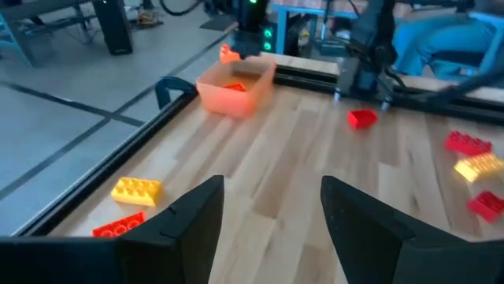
Break down the path from the hand to the yellow brick located at <135, 192> into its three gripper-frame parts. Give it in m.
Answer:
0.181 metres left, 0.134 metres down, 0.224 metres forward.
